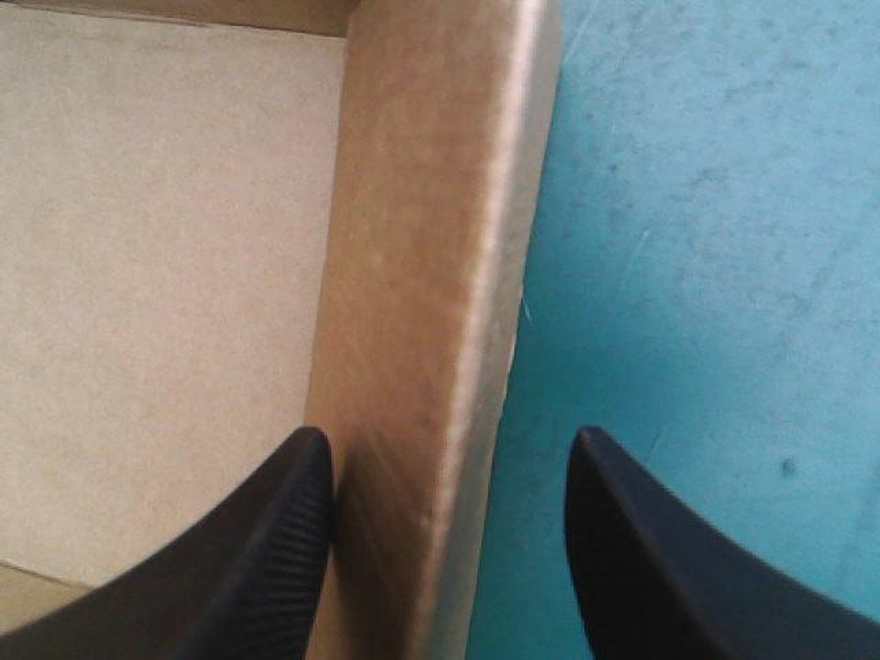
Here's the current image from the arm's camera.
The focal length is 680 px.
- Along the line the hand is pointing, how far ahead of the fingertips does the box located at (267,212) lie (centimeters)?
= 8.7
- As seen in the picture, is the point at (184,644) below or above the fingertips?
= below
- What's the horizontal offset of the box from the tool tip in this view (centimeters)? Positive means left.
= 5.1
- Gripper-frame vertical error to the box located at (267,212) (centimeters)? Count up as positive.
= 2.7
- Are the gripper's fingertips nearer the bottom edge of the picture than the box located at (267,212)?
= yes
